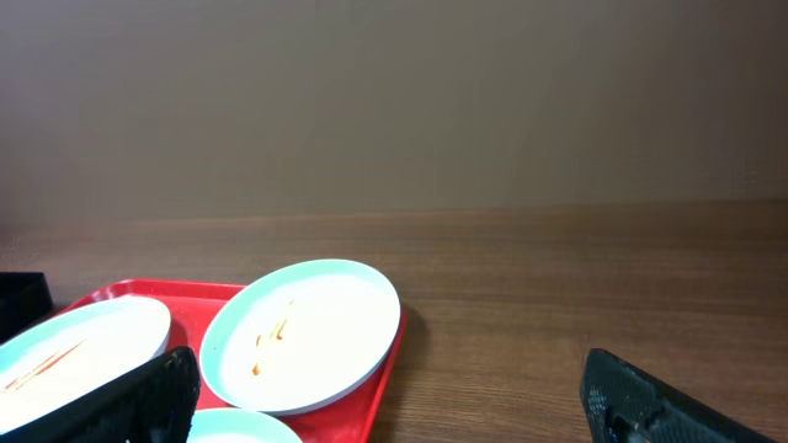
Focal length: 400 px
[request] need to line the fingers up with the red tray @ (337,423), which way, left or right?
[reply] left
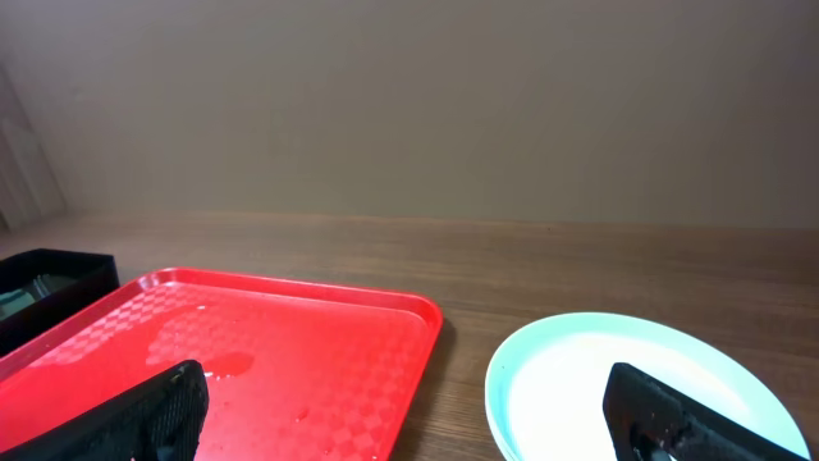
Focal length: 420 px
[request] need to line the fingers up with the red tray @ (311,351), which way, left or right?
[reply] left
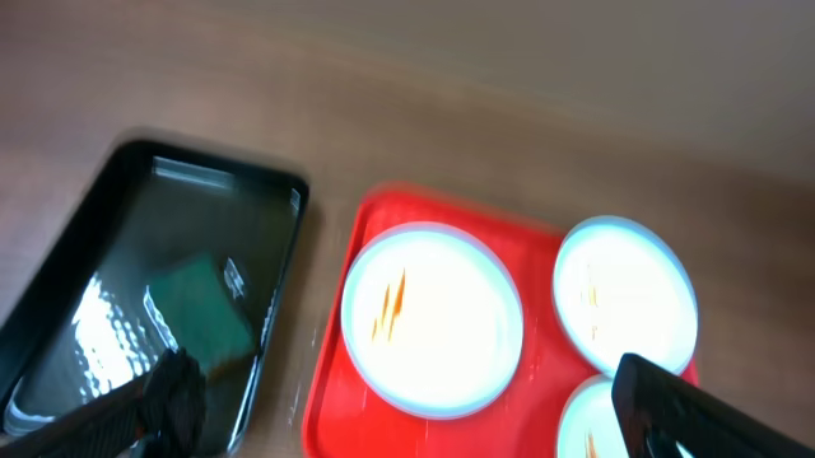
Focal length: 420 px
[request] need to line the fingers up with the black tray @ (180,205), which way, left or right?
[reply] left
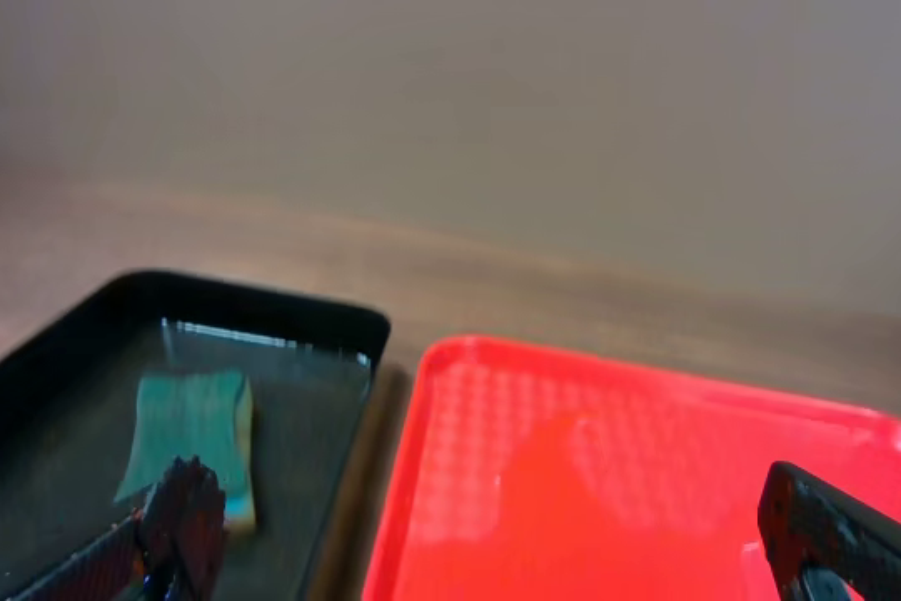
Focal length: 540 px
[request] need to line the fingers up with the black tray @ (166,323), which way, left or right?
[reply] left
